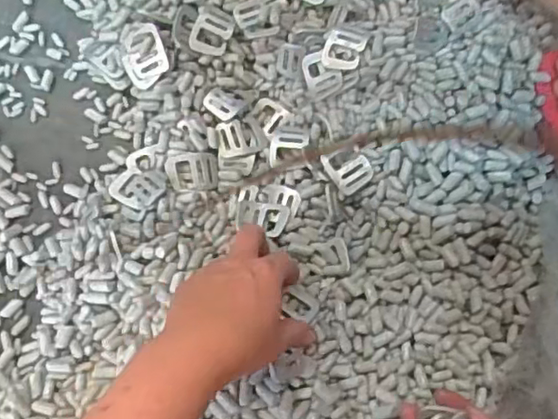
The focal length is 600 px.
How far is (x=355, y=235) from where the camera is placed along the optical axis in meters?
0.509

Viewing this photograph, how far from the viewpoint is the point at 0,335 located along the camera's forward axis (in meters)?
0.499

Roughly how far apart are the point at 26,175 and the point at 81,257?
10.8 centimetres

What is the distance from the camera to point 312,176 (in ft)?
1.714

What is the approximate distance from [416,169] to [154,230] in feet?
0.728

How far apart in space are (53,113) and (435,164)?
0.351 metres

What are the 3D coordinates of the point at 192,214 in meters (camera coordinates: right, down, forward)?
(-0.073, 0.004, 0.506)

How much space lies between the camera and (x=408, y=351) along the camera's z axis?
46.8 cm

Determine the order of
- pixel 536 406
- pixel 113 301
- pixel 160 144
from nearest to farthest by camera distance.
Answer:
pixel 536 406 < pixel 113 301 < pixel 160 144

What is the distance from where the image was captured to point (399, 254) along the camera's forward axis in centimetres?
49.8

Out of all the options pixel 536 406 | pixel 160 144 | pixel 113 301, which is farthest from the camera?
pixel 160 144

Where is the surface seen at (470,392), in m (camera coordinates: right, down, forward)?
(0.148, 0.141, 0.461)

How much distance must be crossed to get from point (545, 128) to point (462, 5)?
125mm

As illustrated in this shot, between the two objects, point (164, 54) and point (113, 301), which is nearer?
point (113, 301)

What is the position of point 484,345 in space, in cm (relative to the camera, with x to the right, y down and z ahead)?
(16.4, 10.9, 47.7)

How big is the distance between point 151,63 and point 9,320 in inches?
9.92

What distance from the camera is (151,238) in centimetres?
49.1

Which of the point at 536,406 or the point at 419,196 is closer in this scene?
the point at 536,406

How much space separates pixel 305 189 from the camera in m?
0.520

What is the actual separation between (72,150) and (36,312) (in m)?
0.149

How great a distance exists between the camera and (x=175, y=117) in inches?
21.00

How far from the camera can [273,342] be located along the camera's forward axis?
15.01 inches
